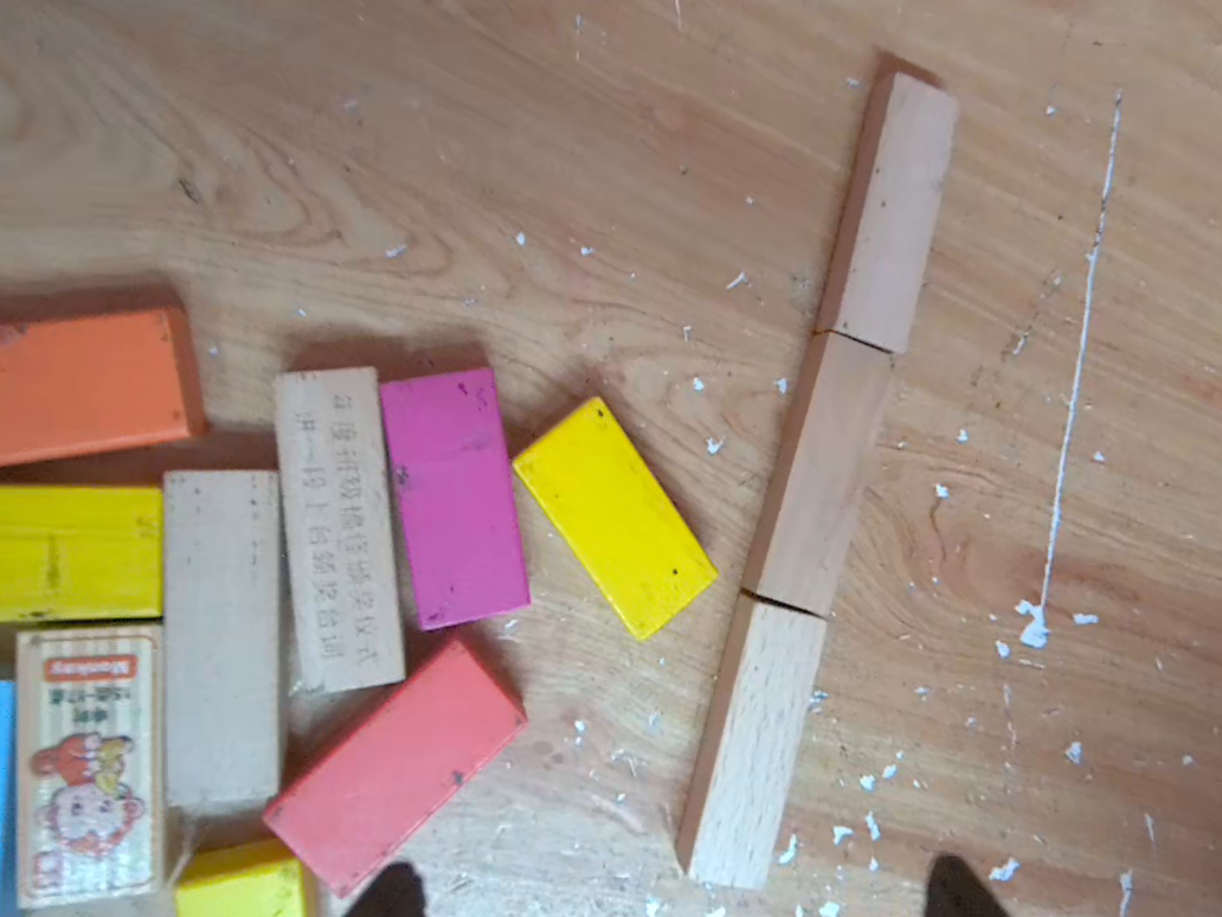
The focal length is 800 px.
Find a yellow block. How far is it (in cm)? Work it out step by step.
Pixel: (615, 517)
Opposite edges: (553, 429), (684, 609)
Span in the image = sqrt((684 - 553)^2 + (609 - 429)^2) = 223 px
Real span ≈ 5.9 cm
Distance from the camera = focal length * real span / span in the image = 800 * 5.9 / 223 = 21.2 cm
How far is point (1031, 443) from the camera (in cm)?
26.8
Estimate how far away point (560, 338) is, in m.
0.227
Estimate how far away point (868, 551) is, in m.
0.254
